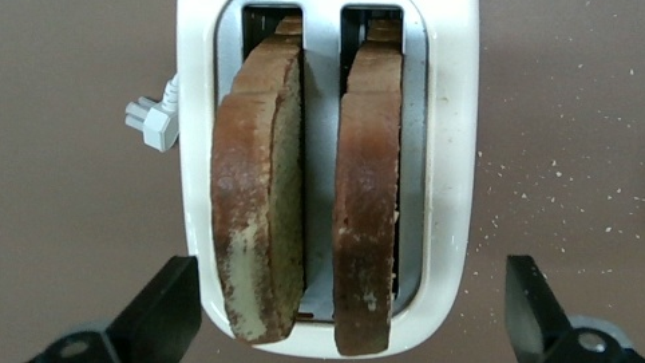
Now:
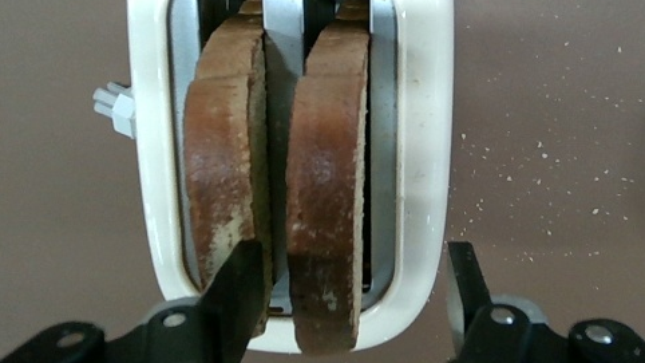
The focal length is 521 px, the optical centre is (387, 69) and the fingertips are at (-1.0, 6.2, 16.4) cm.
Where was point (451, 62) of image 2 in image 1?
[477, 81]
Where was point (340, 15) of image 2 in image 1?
[371, 36]
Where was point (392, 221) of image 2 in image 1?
[420, 232]
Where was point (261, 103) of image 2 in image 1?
[293, 118]
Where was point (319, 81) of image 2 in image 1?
[362, 97]
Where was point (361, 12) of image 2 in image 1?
[391, 34]
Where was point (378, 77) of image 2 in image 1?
[409, 94]
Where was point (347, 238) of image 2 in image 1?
[388, 242]
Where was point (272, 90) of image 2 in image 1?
[307, 105]
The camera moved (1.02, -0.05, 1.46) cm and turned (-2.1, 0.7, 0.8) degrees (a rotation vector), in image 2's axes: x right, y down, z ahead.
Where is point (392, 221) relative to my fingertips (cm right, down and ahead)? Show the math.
In image 1: (420, 232)
Lens distortion: small
Without the rotation = (420, 232) rotated by (2.1, -0.7, -0.8) degrees = (415, 211)
Shift in x = 415 − 392 = 23 px
Pixels from centre = 415 − 387 = 28 px
Depth = (focal length × move right − pixels from centre × move ahead) / shift = (521 × 1.02 − 28 × 1.46) / 23 = (531.42 − 40.88) / 23 = 490.54 / 23 = 21.3 cm
Right of the camera = (x − centre x) × depth / focal length = (392 − 387) × 21.3 / 521 = 0.2 cm
Down from the camera = (y − centre y) × depth / focal length = (221 − 69) × 21.3 / 521 = 6.2 cm
Offset = (right, down, depth) − fingertips = (0.2, 6.2, 21.3) − (-1.0, 6.2, 16.4) = (1.2, 0.0, 4.9) cm
Would the fingertips close on that exact spot? no
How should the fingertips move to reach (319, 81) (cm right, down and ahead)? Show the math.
In image 1: (362, 97)
Lens distortion: small
Without the rotation = (362, 97) rotated by (2.1, -0.7, -0.8) degrees = (356, 78)
Shift in x = 356 − 319 = 37 px
Pixels from centre = 356 − 387 = -31 px
Depth = (focal length × move right − pixels from centre × move ahead) / shift = (521 × 1.02 − (-31) × 1.46) / 37 = (531.42 − (-45.26)) / 37 = 576.68 / 37 = 15.6 cm
Right of the camera = (x − centre x) × depth / focal length = (319 − 387) × 15.6 / 521 = -2.0 cm
Down from the camera = (y − centre y) × depth / focal length = (81 − 69) × 15.6 / 521 = 0.4 cm
Offset = (right, down, depth) − fingertips = (-2.0, 0.4, 15.6) − (-1.0, 6.2, 16.4) = (-1.0, -5.8, -0.8) cm
Would the fingertips close on that exact spot? no
